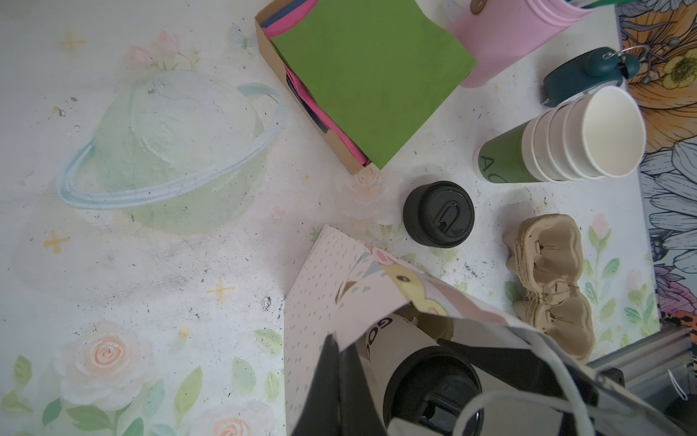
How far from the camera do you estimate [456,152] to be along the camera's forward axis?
15.62 inches

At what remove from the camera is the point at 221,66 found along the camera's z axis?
32.3 cm

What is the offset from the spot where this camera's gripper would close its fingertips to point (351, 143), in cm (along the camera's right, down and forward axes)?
(1.6, -12.8, 20.8)

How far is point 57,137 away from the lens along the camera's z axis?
28.2 cm

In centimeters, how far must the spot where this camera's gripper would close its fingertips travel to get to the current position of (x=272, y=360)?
28.6

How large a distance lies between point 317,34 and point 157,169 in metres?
0.26

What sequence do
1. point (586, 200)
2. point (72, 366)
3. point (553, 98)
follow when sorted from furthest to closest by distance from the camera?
point (586, 200)
point (553, 98)
point (72, 366)

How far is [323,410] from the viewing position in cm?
6.2

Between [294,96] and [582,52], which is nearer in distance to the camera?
[294,96]

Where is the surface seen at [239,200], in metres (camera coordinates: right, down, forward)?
(-0.132, -0.012, 0.324)

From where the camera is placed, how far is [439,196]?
1.100ft

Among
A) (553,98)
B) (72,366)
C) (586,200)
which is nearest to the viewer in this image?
(72,366)

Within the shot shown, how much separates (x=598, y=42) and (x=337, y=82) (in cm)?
55.0

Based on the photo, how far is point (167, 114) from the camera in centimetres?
30.7

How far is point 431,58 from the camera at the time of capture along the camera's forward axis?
0.33 metres

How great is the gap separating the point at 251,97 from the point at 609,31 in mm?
688

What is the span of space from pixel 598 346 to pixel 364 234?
1.626 ft

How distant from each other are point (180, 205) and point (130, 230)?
0.200 ft

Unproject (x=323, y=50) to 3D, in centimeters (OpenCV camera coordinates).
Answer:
(-2.0, -18.8, 31.0)

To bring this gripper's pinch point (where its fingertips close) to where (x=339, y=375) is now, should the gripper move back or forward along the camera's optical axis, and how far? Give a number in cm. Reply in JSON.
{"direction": "back", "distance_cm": 2.1}

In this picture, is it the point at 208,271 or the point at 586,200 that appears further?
the point at 586,200

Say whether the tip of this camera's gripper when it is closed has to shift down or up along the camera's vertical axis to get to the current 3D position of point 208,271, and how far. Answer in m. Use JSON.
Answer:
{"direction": "down", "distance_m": 0.022}

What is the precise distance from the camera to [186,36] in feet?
1.03

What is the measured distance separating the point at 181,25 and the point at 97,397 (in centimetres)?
43.5

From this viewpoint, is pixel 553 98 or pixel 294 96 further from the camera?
pixel 553 98

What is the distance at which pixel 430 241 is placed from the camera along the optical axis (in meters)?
0.34

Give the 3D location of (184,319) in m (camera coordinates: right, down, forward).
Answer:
(-0.195, 0.128, 0.307)
